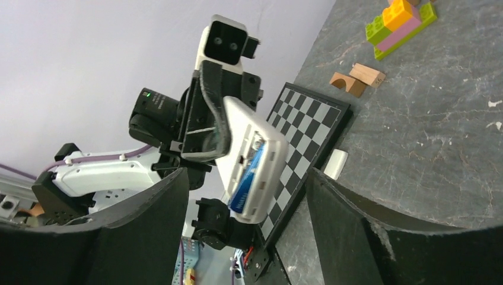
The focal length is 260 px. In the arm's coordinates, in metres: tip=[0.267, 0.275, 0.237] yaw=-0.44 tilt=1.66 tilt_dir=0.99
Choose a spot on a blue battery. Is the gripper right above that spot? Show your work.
Blue battery: at (244, 179)
Going straight down, the gripper lands at: (247, 172)
Error right in the image ≈ 0.003 m
Error up in the image ≈ -0.009 m
Image right, in the arm's axes = (cos(yaw), sin(yaw)) = (cos(-0.44), sin(-0.44)) = (0.905, -0.426)
Image up, in the arm's axes = (-sin(yaw), cos(yaw)) = (0.426, 0.905)
Move = error right · image right + error up · image up = 0.003 · (0.905, -0.426) + (-0.009) · (0.426, 0.905) = (-0.001, -0.009) m
New position = tip + move = (0.267, 0.275) + (-0.001, -0.009) = (0.266, 0.266) m
Length of the move = √((-0.001)² + (-0.009)²) = 0.009 m
Lined up (within 0.02 m)? 0.009 < 0.02, so yes
